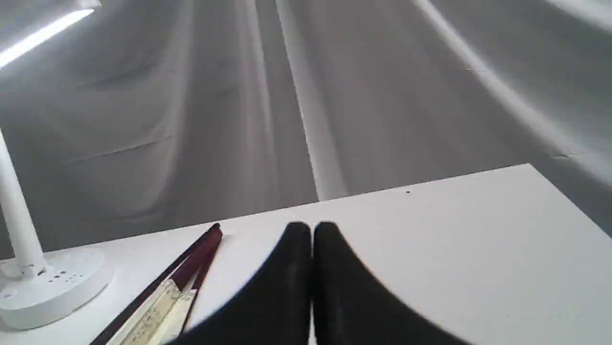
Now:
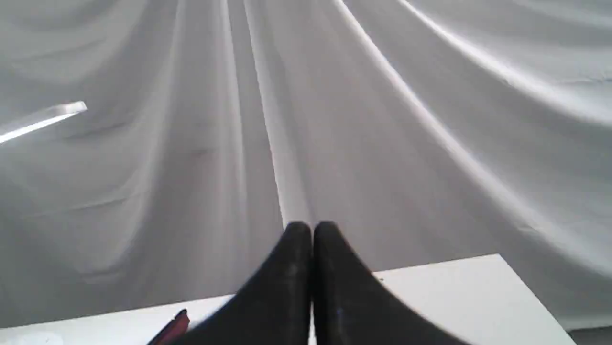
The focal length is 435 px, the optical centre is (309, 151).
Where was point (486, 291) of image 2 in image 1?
[515, 200]
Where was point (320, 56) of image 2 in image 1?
out of view
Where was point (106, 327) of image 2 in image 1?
[145, 249]
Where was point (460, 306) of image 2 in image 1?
[488, 214]
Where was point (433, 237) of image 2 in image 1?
[463, 169]
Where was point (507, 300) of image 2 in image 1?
[537, 206]
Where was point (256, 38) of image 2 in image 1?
out of view
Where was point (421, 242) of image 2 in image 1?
[451, 174]
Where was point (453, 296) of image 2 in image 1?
[481, 206]
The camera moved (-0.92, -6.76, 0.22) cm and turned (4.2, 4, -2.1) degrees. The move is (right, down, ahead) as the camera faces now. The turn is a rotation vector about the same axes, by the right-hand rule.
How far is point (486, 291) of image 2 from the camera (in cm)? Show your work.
Match in image 1: (515, 200)
Lens distortion: small
Corrected for the turn = (515, 200) rotated by (-4.2, -4, 2.1) degrees = (479, 238)
Disparity in y = 238 - 291 = -53 px
Pixels from centre = 238 - 151 = 87 px
Depth = (focal length * move down - pixels from centre * move ahead) / disparity = (435 * (-6.76) - 87 * 0.22) / (-53) = (-2940.6 - 19.14) / (-53) = -2959.74 / (-53) = 55.8 cm
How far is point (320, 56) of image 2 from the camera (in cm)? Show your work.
Match in image 1: out of view, so can't triangulate
Estimated depth ≈ 84.8 cm
